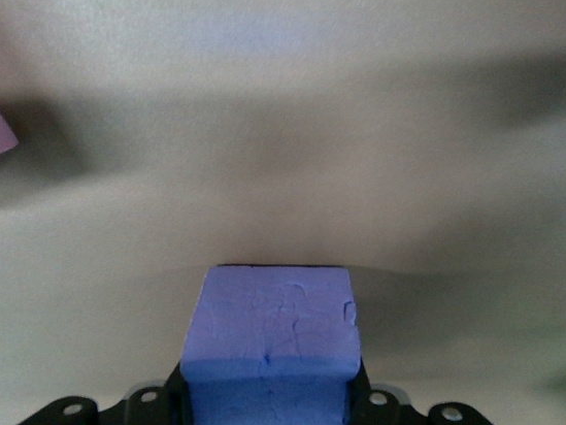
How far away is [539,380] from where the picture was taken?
0.632 feet

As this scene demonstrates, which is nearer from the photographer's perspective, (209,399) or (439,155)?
(209,399)

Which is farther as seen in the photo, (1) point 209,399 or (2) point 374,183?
(2) point 374,183

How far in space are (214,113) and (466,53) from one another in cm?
9.1

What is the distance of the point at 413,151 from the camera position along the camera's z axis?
0.492 feet

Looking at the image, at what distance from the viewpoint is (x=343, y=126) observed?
148mm

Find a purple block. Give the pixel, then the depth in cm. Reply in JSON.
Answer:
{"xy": [270, 324], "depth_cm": 13.9}

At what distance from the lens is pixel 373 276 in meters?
0.173

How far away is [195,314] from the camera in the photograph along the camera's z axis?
14.5 centimetres

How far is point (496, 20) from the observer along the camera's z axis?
13.1 cm

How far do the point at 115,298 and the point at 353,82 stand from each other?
139mm

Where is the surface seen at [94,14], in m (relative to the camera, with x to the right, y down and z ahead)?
(-0.063, -0.066, 0.137)

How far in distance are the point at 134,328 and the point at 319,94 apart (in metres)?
0.136

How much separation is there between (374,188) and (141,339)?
0.131m

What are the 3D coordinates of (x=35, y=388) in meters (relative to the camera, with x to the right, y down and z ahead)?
(-0.129, 0.092, 0.209)

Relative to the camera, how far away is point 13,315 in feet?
0.623

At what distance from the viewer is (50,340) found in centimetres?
19.6
